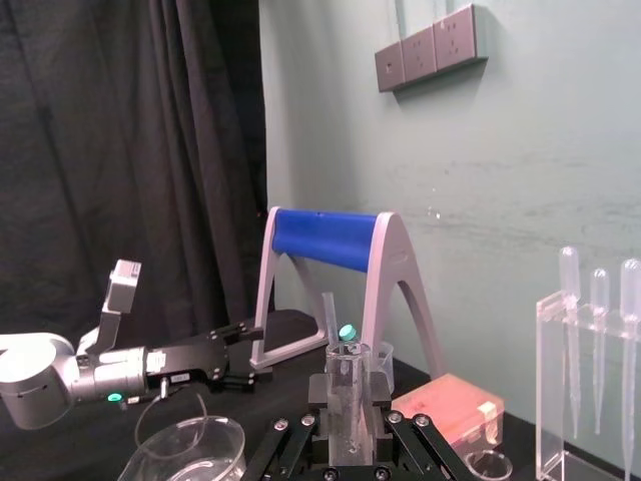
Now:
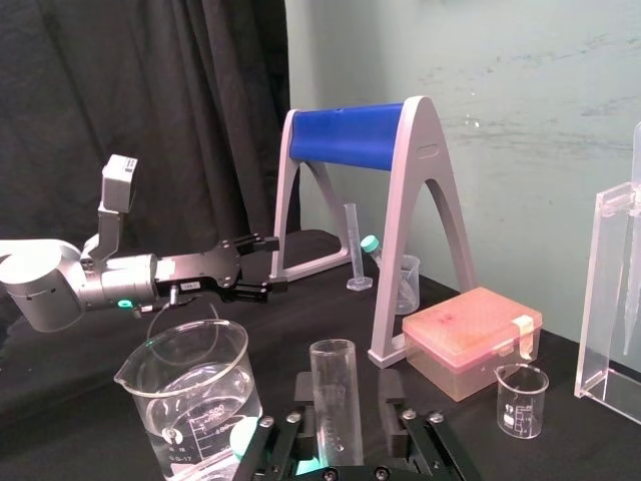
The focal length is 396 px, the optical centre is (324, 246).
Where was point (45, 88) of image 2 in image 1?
[31, 170]
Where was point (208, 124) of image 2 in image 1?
[190, 207]
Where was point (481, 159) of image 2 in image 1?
[443, 246]
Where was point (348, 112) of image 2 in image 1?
[327, 217]
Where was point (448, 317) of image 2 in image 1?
[421, 404]
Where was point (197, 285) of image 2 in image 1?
[187, 376]
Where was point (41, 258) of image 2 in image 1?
[36, 354]
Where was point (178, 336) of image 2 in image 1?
[177, 432]
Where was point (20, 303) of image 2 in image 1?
[10, 401]
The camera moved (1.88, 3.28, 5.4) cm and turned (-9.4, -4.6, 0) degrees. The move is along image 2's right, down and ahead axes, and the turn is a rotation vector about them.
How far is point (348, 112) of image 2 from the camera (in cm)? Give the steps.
In image 1: (327, 217)
Lens distortion: small
Corrected for the turn = (327, 217) rotated by (9.4, 4.6, 0) degrees = (359, 150)
Parallax in y = 150 - 112 = 38 px
Pixels from centre = 150 - 246 = -96 px
Depth = (focal length · move down - pixels from centre · move ahead) / parallax = (396 · 3.28 - (-96) · 5.4) / 38 = (1298.88 - (-518.4)) / 38 = 1817.28 / 38 = 47.8 cm
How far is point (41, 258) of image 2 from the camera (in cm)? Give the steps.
In image 1: (36, 354)
Lens distortion: small
Corrected for the turn = (36, 354) rotated by (9.4, 4.6, 0) degrees = (89, 283)
Parallax in x = 89 - 41 = 48 px
Pixels from centre = 89 - 324 = -235 px
Depth = (focal length · move right - pixels from centre · move ahead) / parallax = (396 · 1.88 - (-235) · 5.4) / 48 = (744.48 - (-1269)) / 48 = 2013.48 / 48 = 41.9 cm
